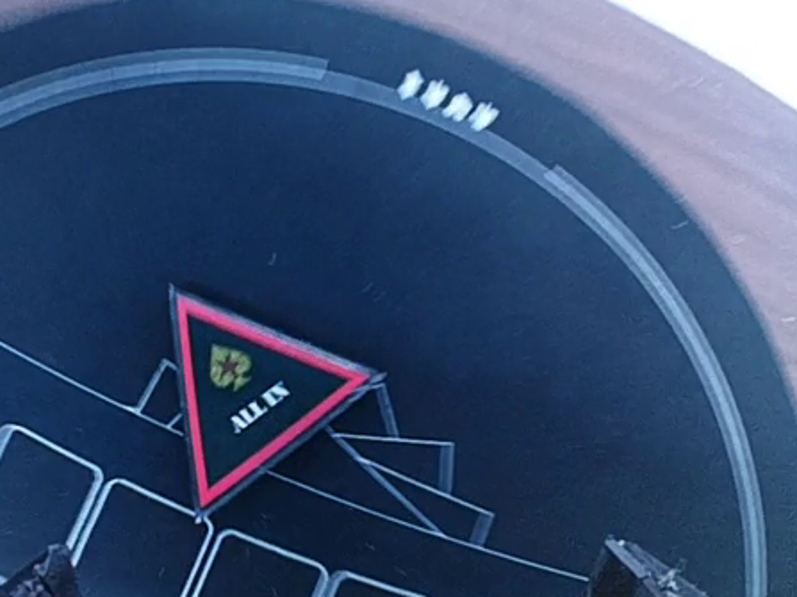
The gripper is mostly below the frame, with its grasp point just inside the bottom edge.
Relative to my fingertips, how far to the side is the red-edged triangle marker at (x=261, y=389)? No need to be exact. 0.02 meters to the left
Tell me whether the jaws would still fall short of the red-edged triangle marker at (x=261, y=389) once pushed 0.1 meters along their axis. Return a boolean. false
